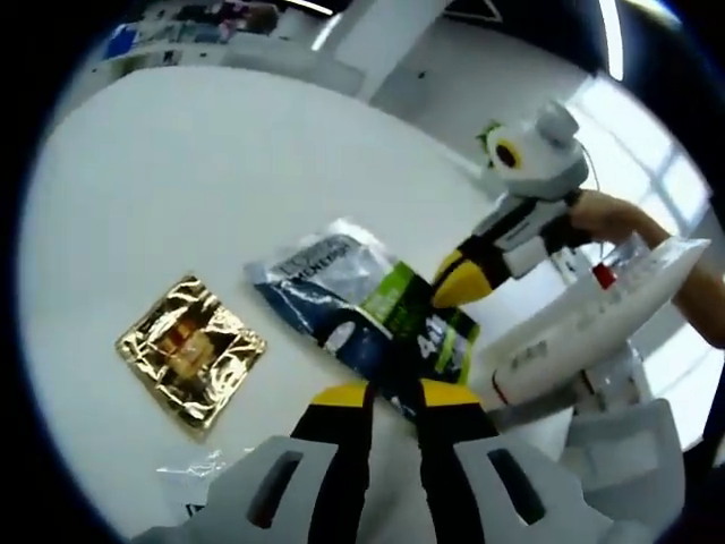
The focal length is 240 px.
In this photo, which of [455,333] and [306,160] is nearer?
[455,333]

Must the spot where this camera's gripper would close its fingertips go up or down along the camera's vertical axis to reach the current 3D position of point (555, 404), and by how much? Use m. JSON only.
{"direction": "down", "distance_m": 0.032}

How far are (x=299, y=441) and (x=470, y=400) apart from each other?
68 millimetres

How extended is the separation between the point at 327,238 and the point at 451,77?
2.988 metres

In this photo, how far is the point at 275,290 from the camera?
127mm

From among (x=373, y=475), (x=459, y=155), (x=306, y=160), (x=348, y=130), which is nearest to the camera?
(x=373, y=475)

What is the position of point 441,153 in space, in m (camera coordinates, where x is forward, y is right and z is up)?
(0.848, 0.216, 0.498)

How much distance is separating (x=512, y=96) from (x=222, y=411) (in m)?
2.818

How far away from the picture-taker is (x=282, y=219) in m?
0.167

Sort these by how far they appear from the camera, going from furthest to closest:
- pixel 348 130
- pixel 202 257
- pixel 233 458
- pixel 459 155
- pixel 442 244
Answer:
pixel 459 155, pixel 348 130, pixel 442 244, pixel 202 257, pixel 233 458

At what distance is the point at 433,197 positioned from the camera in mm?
386

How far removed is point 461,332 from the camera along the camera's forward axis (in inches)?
7.41

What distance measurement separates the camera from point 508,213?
18.8 cm

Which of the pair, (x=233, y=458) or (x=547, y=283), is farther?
(x=547, y=283)

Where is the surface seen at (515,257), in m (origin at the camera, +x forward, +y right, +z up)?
(0.149, 0.089, 0.015)

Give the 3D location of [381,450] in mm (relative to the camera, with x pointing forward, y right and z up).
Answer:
(102, -3, -89)

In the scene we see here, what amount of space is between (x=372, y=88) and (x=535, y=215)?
294.7cm

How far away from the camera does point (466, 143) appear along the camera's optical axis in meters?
2.152

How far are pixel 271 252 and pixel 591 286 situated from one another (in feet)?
0.667

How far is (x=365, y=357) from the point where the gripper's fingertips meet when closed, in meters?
0.014

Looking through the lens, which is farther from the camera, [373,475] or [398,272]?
[398,272]

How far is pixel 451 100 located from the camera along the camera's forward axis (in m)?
2.066

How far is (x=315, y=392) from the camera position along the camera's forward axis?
107 millimetres

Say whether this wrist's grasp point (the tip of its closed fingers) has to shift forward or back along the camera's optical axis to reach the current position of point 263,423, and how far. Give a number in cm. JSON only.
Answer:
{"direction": "back", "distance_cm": 4.1}

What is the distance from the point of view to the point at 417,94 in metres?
2.275

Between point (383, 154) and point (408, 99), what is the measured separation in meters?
2.811

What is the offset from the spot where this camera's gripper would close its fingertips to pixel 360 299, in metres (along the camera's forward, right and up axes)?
(0.033, -0.015, 0.037)
